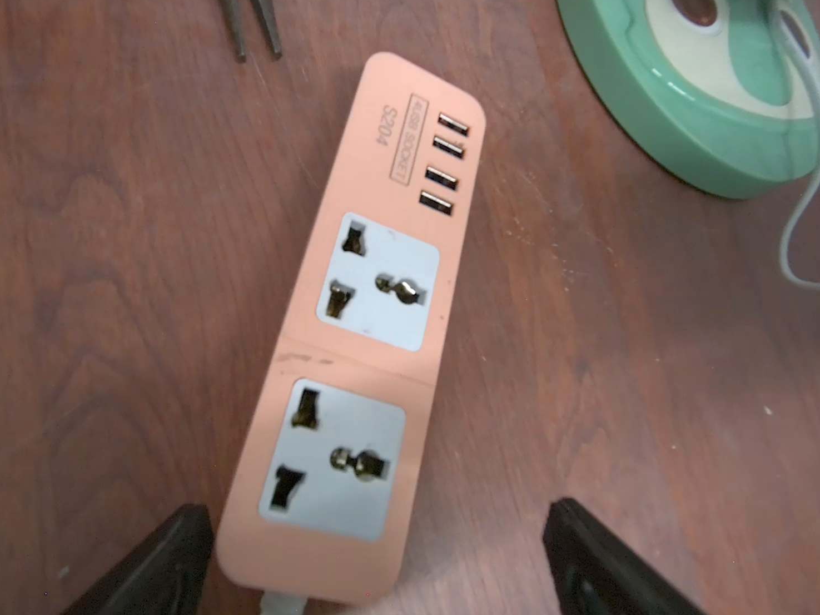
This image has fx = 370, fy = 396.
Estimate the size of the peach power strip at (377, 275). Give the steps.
True size: about 15.1 cm
Opposite edges: (297, 595), (428, 72)
Size in pixels = sqrt((428 - 297)^2 + (595 - 72)^2) = 539 px
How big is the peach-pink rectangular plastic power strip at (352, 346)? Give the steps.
True size: about 15.1 cm
Opposite edges: (299, 595), (414, 65)
Size in pixels = sqrt((414 - 299)^2 + (595 - 65)^2) = 542 px
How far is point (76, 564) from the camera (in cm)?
10.0
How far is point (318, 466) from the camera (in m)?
0.095
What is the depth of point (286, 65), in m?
0.148
